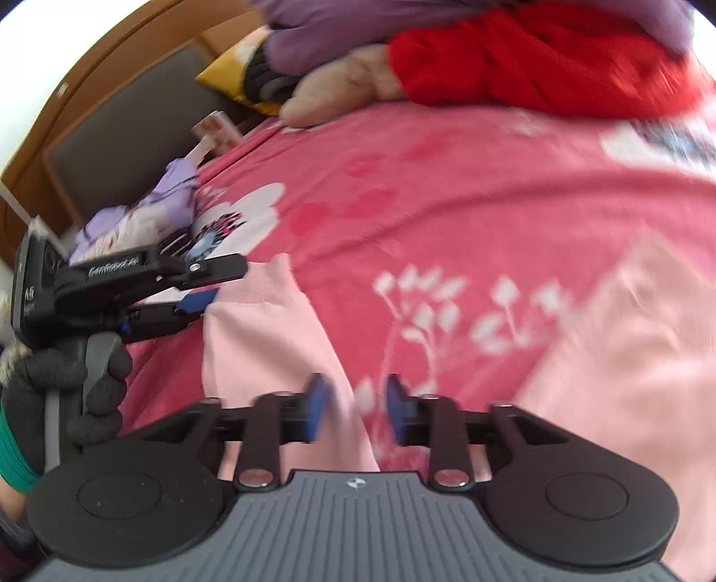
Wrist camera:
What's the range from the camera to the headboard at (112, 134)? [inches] ~24.5 inches.
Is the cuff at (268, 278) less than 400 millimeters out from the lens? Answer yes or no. Yes.
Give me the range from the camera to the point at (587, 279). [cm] ~15.4 centimeters.
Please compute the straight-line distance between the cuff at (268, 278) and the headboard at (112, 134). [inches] ~31.9 inches.
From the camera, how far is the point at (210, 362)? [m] ~0.177 meters.
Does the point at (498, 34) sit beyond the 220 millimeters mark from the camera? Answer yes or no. Yes.
